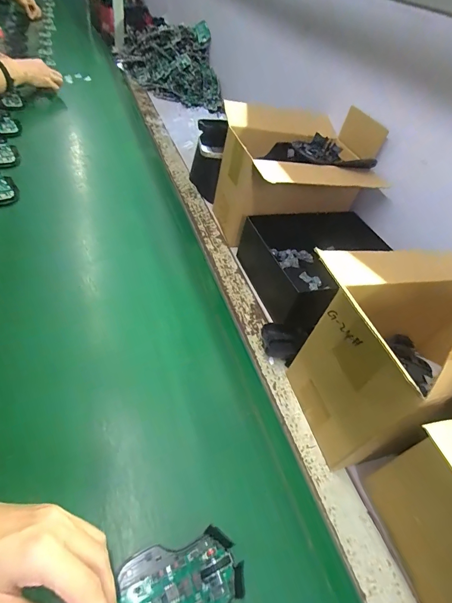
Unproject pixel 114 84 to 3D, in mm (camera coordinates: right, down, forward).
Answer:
(-401, -781, 1187)

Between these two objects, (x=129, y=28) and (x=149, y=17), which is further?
(x=149, y=17)

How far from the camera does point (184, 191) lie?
74.3 cm

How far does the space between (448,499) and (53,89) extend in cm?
135.7

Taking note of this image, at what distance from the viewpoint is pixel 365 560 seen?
32.0 cm

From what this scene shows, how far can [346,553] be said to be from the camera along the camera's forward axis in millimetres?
321

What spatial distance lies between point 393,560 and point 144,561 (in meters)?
0.24

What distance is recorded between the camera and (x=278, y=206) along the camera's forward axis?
0.57 m

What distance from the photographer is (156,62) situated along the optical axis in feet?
4.15

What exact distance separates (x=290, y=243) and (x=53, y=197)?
496 millimetres

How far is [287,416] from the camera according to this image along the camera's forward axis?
0.41m

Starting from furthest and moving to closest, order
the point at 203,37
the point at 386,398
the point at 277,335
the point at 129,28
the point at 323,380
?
the point at 129,28, the point at 203,37, the point at 277,335, the point at 323,380, the point at 386,398

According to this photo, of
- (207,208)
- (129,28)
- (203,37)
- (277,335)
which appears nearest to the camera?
(277,335)

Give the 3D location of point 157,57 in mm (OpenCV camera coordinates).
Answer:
(-263, -941, 1271)

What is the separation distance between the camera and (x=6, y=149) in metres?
0.76

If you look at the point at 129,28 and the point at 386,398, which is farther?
the point at 129,28

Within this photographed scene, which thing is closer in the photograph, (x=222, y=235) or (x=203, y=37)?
(x=222, y=235)

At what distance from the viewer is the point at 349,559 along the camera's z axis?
12.51 inches

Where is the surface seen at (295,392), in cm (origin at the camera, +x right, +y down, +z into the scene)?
(9.0, 11.7, 42.5)

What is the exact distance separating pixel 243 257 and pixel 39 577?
1.647ft

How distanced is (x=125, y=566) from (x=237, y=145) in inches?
23.05

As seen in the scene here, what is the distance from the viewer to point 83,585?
0.21 meters

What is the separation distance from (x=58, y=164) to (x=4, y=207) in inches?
7.85
